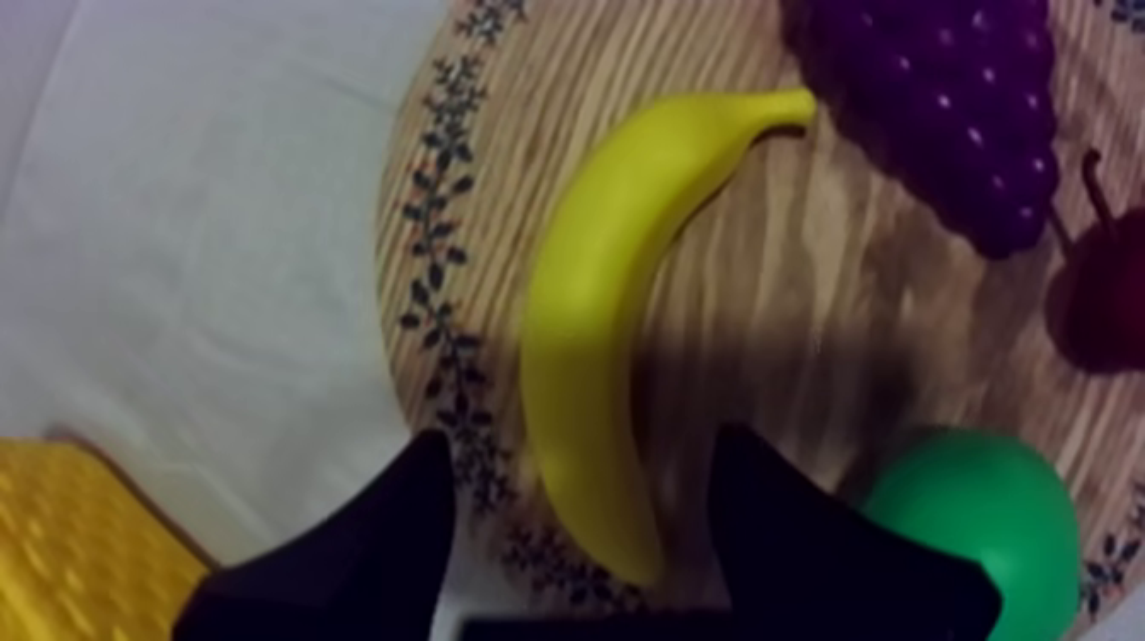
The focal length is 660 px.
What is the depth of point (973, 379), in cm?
18.9
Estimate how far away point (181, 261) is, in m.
0.270
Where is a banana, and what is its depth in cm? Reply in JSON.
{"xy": [665, 159], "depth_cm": 18.5}
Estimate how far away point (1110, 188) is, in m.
0.170
